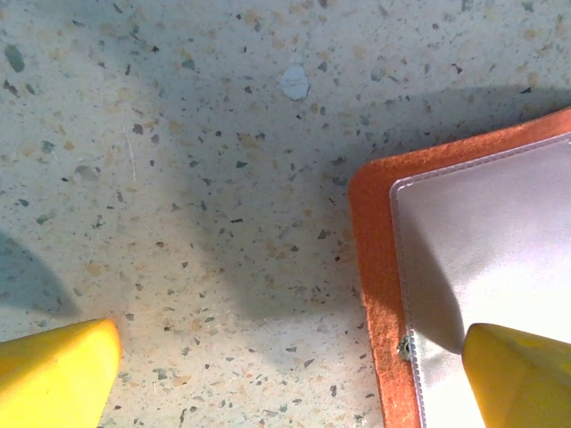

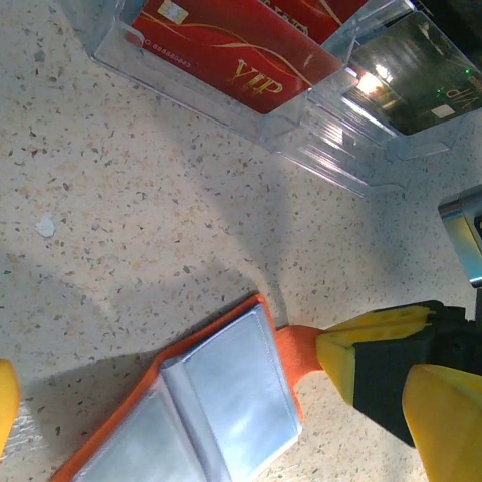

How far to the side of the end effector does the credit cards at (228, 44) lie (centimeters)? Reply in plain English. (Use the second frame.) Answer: Measured left/right from the fingertips, the credit cards at (228, 44) sits 0.7 centimetres right.
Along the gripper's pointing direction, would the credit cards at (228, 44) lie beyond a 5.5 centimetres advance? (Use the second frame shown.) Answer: Yes
